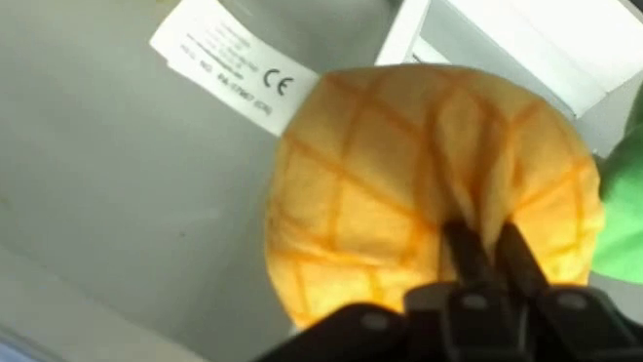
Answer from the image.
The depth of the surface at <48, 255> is 349mm.
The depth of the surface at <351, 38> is 528mm.
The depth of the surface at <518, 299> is 137mm.
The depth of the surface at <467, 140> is 167mm.
